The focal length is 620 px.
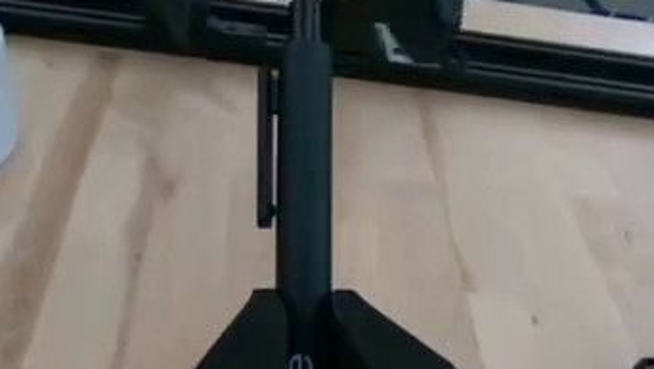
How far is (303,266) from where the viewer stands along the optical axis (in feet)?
0.34

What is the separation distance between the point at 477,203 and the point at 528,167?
0.220 feet

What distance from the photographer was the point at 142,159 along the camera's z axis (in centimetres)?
39.3

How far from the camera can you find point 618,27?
2.198ft

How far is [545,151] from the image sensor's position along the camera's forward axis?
0.49 m

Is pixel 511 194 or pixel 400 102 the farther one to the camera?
pixel 400 102

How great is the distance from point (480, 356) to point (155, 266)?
0.597 ft

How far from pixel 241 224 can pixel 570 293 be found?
202 millimetres

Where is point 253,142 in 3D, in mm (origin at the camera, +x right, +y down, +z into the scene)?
(-52, -29, 427)

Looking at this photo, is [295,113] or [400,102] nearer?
[295,113]

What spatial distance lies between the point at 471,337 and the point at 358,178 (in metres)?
0.13

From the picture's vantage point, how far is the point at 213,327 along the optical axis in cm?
31.2

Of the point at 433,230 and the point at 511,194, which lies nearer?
the point at 433,230

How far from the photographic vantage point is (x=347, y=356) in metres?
0.08

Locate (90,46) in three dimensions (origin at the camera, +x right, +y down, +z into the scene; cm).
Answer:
(-18.7, -10.9, 47.3)

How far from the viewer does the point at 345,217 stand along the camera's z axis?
395 millimetres

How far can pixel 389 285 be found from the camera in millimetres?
361

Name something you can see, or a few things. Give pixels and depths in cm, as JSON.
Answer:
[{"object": "slim black pen", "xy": [299, 151], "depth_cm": 10.9}]
